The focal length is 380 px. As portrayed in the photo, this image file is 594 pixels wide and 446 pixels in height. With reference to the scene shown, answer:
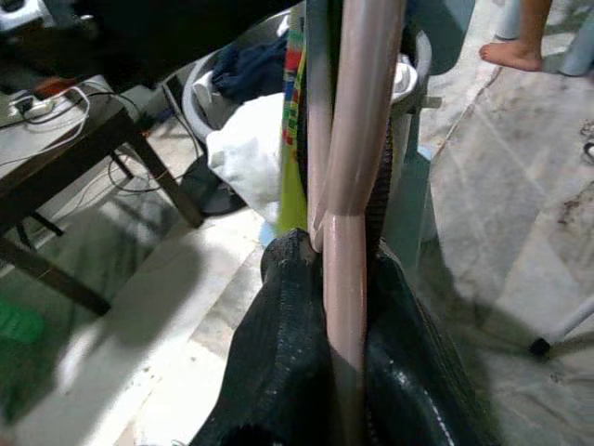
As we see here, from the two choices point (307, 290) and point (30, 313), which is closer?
point (307, 290)

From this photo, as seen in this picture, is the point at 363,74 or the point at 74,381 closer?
the point at 363,74

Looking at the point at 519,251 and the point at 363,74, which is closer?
the point at 363,74

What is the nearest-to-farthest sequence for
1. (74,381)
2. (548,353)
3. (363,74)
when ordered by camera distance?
(363,74), (548,353), (74,381)

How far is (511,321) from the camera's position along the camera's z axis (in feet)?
2.65

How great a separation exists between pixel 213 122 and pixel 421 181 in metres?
0.40

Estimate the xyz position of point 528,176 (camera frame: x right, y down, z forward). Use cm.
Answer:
(61.3, -11.6, 98.9)

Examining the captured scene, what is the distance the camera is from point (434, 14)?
21.06 inches

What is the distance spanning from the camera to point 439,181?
1041mm

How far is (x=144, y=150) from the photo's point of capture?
3.005 ft

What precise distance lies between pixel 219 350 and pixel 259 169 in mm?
640

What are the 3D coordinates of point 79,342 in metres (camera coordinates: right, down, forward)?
(-0.579, 0.325, 0.993)

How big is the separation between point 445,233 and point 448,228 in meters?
0.02

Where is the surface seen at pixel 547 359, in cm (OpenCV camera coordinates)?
(50.5, 28.1, 75.5)

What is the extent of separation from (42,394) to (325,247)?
45.68 inches

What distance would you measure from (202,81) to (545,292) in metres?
0.82

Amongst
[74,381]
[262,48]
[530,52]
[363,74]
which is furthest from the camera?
[530,52]

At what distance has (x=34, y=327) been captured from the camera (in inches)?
41.03

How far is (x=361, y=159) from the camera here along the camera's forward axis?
61mm

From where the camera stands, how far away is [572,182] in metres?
0.95

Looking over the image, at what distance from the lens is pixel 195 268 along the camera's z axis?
1042 mm

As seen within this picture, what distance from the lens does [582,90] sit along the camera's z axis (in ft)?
3.67

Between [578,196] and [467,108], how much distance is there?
0.42 metres
